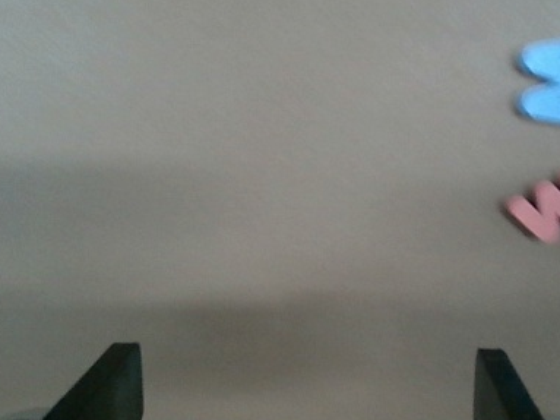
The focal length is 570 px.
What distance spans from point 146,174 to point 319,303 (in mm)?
92

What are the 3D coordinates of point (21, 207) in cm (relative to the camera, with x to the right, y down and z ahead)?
(-10.7, -0.2, 25.0)

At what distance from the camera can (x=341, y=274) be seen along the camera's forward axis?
0.819 feet

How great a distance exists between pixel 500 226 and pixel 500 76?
6.6 cm

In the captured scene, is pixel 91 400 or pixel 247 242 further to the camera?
pixel 247 242

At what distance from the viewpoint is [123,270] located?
253 millimetres

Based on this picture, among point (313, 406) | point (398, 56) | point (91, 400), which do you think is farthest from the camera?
point (313, 406)

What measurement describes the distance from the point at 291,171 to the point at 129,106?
73 mm

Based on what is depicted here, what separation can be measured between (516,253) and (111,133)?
18.3cm

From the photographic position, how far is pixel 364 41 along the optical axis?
0.768ft

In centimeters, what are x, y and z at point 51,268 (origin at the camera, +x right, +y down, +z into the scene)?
(-9.5, 2.4, 25.4)

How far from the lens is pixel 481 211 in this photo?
243 mm

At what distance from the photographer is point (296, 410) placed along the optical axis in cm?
25.9

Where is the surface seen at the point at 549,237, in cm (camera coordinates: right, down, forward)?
(11.7, 1.2, 23.6)

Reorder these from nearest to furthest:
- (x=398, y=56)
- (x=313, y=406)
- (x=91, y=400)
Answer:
1. (x=91, y=400)
2. (x=398, y=56)
3. (x=313, y=406)

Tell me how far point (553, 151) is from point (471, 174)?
0.039 meters

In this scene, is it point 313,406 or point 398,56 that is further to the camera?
point 313,406

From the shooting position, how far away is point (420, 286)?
24.9cm

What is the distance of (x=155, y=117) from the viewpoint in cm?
24.3

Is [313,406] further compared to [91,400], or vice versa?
[313,406]

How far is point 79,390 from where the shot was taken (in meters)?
0.132

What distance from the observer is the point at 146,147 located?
0.802 ft

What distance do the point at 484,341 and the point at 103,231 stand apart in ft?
0.570
